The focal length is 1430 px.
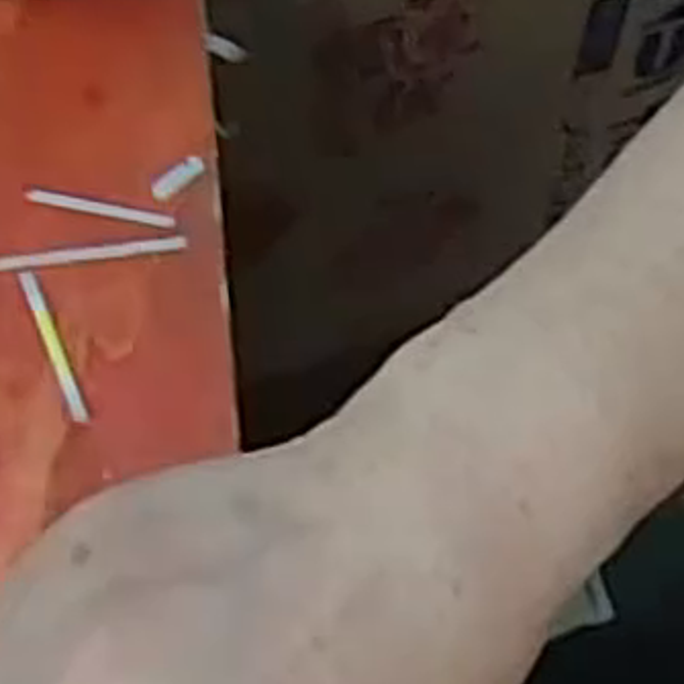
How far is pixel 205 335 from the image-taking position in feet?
1.15

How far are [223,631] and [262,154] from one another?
0.38m

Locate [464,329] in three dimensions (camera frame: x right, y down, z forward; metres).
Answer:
(0.025, -0.002, 0.286)

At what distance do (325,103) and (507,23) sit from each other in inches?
3.28

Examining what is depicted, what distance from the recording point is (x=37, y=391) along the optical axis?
34.1cm

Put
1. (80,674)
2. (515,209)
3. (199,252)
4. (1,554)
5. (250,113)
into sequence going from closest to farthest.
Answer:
(80,674)
(1,554)
(199,252)
(250,113)
(515,209)

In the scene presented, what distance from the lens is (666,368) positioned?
282mm

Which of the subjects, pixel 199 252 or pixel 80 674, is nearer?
pixel 80 674

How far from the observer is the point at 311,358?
74.0 cm

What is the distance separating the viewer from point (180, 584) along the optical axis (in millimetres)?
255

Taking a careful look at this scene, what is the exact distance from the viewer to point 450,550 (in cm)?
26.2

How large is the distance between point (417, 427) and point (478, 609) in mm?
36

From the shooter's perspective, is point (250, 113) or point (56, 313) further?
point (250, 113)

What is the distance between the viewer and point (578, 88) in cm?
65.7

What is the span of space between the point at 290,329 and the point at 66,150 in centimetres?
34.8

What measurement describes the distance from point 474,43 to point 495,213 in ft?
0.48

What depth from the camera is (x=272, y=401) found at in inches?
29.58

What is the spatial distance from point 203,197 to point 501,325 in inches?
4.40

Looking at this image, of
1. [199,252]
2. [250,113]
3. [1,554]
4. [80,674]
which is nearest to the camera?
[80,674]

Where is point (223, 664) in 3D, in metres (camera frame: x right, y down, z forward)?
(-0.020, 0.054, 0.242)

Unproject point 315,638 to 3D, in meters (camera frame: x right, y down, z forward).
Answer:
(-0.005, 0.051, 0.249)

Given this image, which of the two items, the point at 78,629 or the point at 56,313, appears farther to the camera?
the point at 56,313

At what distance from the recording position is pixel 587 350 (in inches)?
11.06
